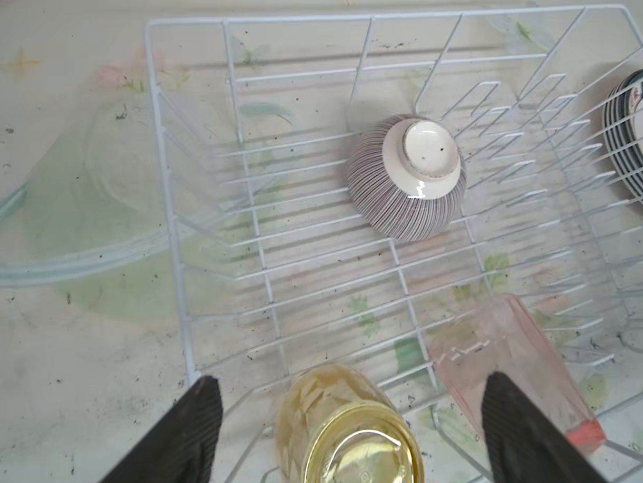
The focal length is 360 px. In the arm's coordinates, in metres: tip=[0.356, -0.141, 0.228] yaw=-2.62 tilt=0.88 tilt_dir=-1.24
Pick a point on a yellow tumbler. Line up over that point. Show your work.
Yellow tumbler: at (349, 442)
Going straight down, the gripper lands at: (291, 369)
Offset right in the picture ≈ 0.022 m
Offset up in the picture ≈ -0.029 m
Picture right, in the arm's axes = (cos(yaw), sin(yaw)) = (cos(-2.62), sin(-2.62)) = (-0.867, -0.498)
Picture up, in the arm's axes = (-sin(yaw), cos(yaw)) = (0.498, -0.867)
Move = offset right × picture right + offset up × picture up = 0.022 × (-0.867, -0.498) + (-0.029) × (0.498, -0.867) = (-0.034, 0.014) m
Goal = tip + move = (0.356, -0.141) + (-0.034, 0.014) = (0.322, -0.127) m
Distance to move = √((-0.034)² + 0.014²) = 0.037 m
Lined up already (within 0.02 m)? 0.037 ≥ 0.02, so no
